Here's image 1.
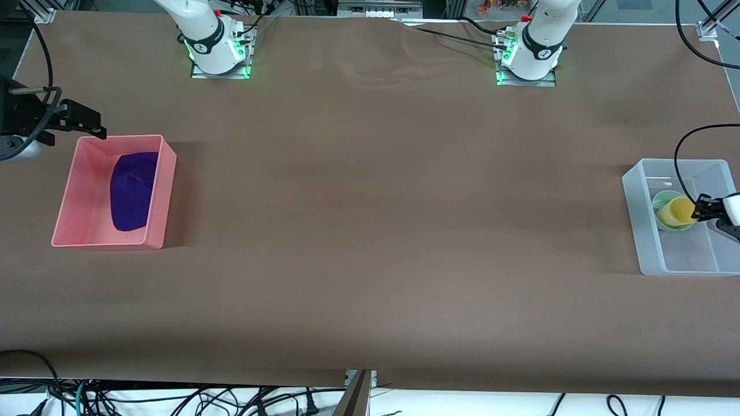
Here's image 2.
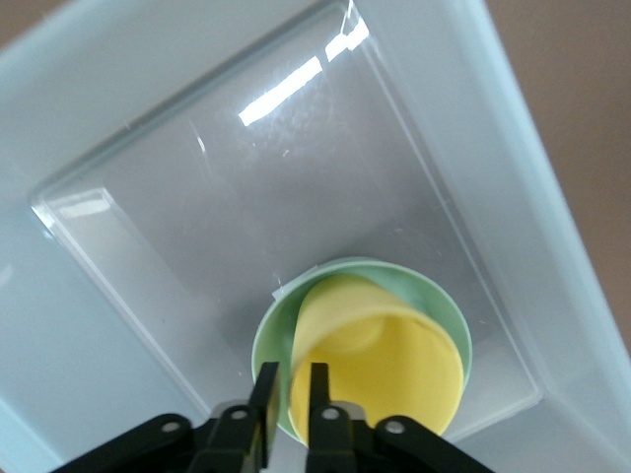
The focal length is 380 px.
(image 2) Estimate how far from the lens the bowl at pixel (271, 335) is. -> Approximately 220 mm
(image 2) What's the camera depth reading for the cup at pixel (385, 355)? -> Approximately 225 mm
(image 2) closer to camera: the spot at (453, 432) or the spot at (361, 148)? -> The spot at (361, 148)
